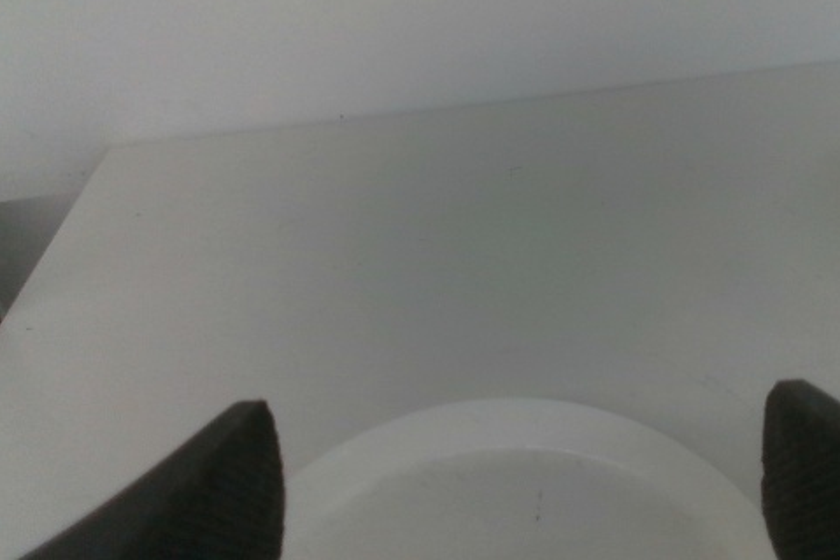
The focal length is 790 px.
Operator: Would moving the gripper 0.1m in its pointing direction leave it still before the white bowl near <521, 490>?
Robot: yes
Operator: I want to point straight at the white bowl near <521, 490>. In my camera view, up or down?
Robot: It's down.
